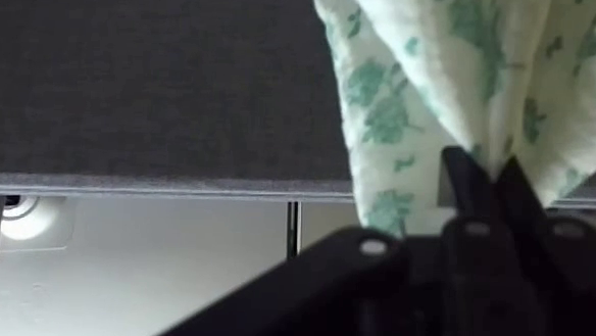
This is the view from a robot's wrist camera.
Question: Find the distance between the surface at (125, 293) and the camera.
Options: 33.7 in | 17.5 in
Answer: 33.7 in

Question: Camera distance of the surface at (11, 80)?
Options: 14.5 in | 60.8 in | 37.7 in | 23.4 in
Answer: 23.4 in

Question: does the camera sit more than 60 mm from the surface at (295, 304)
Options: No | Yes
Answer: Yes

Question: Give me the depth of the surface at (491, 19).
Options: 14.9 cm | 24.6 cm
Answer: 14.9 cm

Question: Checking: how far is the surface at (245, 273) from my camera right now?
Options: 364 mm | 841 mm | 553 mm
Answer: 841 mm

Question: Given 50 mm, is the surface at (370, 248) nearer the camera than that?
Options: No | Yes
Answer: No

